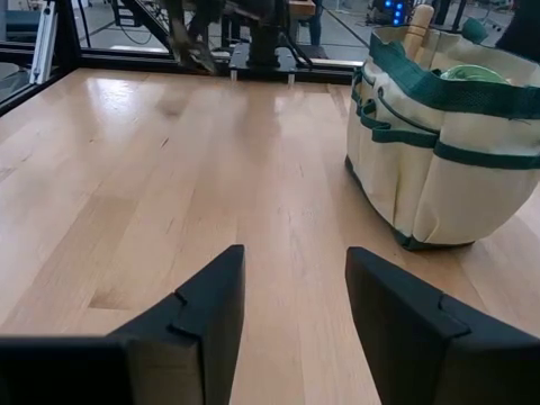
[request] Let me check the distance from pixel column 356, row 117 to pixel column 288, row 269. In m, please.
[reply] Approx. 0.162 metres
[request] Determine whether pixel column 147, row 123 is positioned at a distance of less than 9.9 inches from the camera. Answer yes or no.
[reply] No
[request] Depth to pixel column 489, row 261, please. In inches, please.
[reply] Approx. 12.2 inches
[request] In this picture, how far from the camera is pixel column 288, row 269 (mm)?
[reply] Approx. 287 millimetres
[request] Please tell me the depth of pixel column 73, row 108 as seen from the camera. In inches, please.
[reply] Approx. 20.4 inches
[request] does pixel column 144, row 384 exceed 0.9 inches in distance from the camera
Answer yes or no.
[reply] Yes
